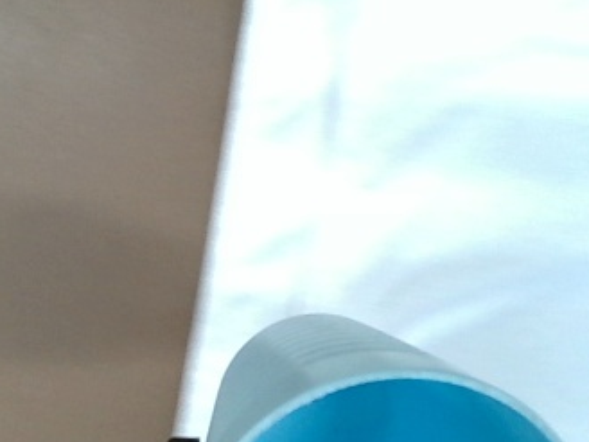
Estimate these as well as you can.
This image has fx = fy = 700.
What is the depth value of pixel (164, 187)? 29.1 cm
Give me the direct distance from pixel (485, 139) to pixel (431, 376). 17.0 cm
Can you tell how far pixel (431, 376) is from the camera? 14.8 cm
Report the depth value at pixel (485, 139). 29.6 cm
